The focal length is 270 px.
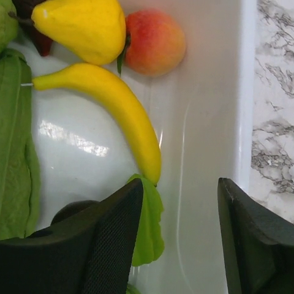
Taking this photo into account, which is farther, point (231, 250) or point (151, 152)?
point (151, 152)

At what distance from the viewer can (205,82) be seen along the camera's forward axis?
272 mm

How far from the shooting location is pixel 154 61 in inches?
11.32

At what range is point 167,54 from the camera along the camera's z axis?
0.941ft

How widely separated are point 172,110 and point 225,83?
113 millimetres

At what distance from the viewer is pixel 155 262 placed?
0.32m

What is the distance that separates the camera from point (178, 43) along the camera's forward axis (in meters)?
0.29

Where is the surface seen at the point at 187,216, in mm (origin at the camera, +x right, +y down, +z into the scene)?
(45, 75, 285)

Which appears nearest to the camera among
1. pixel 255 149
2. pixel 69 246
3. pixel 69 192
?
pixel 69 246

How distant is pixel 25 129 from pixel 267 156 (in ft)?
1.04

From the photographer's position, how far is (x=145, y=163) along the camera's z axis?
306 millimetres

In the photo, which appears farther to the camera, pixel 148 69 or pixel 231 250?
pixel 148 69

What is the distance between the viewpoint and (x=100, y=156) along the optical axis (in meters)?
0.32

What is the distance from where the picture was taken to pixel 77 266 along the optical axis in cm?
6.6

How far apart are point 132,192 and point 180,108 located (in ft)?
0.72

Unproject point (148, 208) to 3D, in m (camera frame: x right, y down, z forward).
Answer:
(0.003, 0.066, 0.290)

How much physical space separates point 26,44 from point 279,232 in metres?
0.33
